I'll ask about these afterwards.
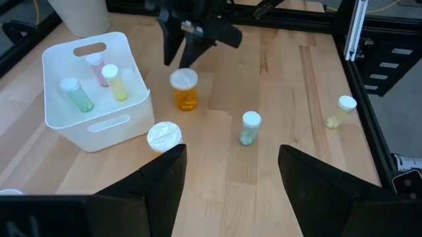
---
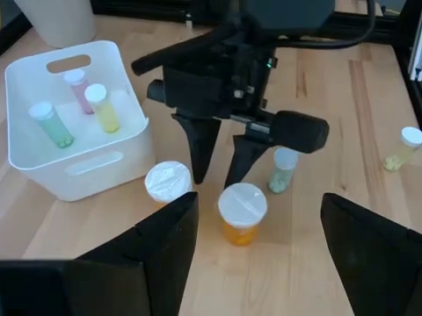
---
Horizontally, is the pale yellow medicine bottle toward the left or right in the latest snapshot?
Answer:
right
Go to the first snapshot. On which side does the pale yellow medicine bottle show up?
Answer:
right
